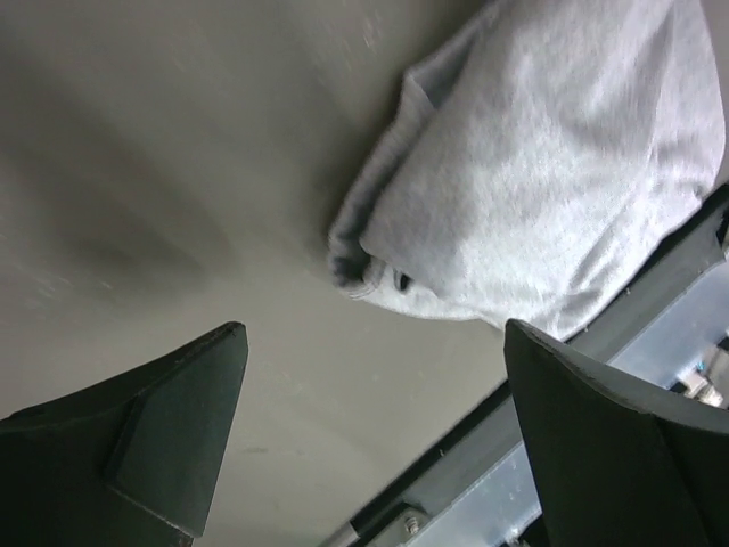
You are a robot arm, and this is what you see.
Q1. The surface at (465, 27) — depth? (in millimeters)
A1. Approx. 154 mm.

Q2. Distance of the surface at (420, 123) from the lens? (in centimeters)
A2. Approx. 15.5 cm.

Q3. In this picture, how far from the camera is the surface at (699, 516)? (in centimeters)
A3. Approx. 6.2 cm.

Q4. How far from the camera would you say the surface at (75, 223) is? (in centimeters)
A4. Approx. 12.3 cm.

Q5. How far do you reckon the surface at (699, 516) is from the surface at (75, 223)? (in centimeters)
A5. Approx. 15.1 cm.

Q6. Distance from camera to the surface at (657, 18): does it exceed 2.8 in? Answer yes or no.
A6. Yes.

